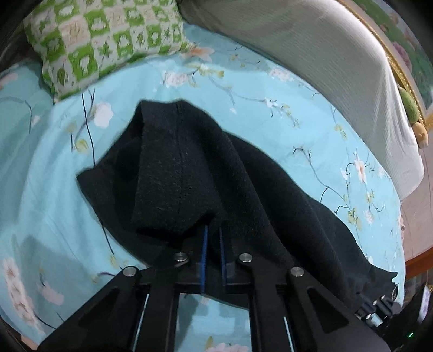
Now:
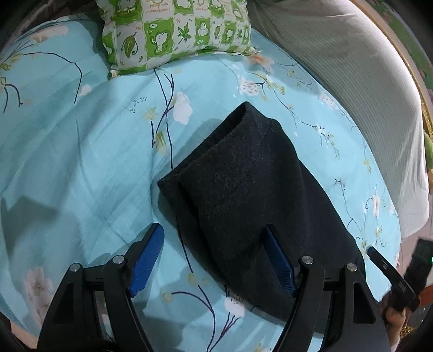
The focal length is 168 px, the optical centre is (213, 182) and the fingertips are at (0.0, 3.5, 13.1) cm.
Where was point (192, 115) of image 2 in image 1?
[112, 118]
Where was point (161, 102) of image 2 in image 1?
[80, 115]
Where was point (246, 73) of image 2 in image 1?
[178, 67]
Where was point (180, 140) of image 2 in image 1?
[101, 140]
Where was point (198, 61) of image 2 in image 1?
[125, 70]
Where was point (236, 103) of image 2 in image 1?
[156, 97]
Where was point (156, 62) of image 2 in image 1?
[87, 82]
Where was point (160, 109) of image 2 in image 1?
[79, 122]
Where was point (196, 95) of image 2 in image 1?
[116, 100]
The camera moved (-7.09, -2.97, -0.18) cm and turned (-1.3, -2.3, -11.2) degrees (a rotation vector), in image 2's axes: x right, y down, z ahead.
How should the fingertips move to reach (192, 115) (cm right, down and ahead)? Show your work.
Match in image 1: (112, 118)
Lens distortion: too large to triangulate
Estimated depth: about 15.8 cm
Right of the camera: about -2.1 cm
Down from the camera: about -6.8 cm
From the fingertips = (right, down, depth) - fingertips = (-2.1, -6.8, 15.8) - (0.0, 3.5, 13.1) = (-2.1, -10.3, 2.7) cm
Between the fingers? no
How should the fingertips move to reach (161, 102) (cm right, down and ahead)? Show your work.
Match in image 1: (80, 115)
Lens distortion: too large to triangulate
Estimated depth: about 14.0 cm
Right of the camera: about -4.9 cm
Down from the camera: about -7.6 cm
From the fingertips = (right, down, depth) - fingertips = (-4.9, -7.6, 14.0) - (0.0, 3.5, 13.1) = (-4.9, -11.1, 0.9) cm
Between the fingers? no
